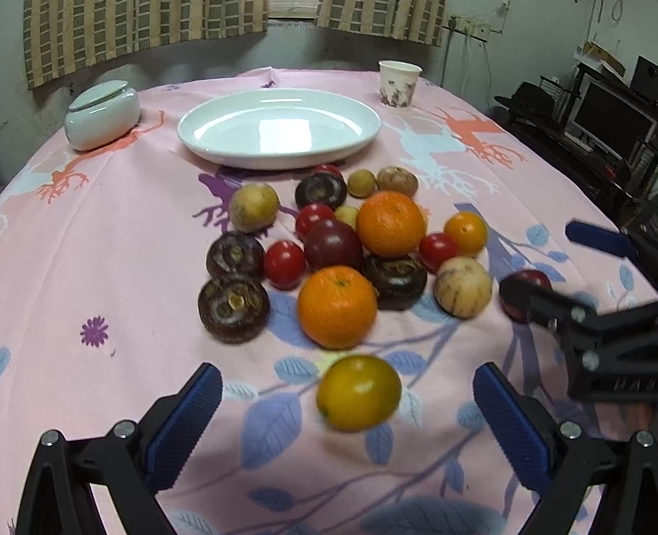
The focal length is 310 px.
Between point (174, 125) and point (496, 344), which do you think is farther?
point (174, 125)

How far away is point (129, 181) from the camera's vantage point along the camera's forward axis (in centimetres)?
28.4

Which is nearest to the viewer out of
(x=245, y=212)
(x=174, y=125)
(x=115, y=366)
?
(x=115, y=366)

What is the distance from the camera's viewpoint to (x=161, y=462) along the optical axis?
61 mm

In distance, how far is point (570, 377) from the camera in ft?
0.27

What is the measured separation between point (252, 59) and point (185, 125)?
0.79 metres

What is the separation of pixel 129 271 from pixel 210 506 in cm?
17.7

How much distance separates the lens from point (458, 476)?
0.409ft

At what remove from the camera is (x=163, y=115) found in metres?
0.41

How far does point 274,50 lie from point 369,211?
103.1 centimetres

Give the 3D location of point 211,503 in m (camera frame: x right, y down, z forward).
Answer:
(-0.059, 0.112, 0.108)

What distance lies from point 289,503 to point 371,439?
0.05m

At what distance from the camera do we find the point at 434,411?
0.498ft

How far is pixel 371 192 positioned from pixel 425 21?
966mm

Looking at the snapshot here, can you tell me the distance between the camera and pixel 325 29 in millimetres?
860

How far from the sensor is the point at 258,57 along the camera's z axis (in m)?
0.89

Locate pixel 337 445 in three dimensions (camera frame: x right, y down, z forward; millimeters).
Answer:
(3, 90, 137)

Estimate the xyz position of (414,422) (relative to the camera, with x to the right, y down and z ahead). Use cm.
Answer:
(4.6, 8.4, 14.7)

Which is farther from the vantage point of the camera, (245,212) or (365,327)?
(245,212)

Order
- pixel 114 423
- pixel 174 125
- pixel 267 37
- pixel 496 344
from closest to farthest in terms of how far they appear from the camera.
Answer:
pixel 114 423 → pixel 496 344 → pixel 174 125 → pixel 267 37

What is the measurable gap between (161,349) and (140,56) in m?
1.12

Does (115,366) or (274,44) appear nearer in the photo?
(115,366)

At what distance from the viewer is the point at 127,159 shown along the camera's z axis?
0.32 m
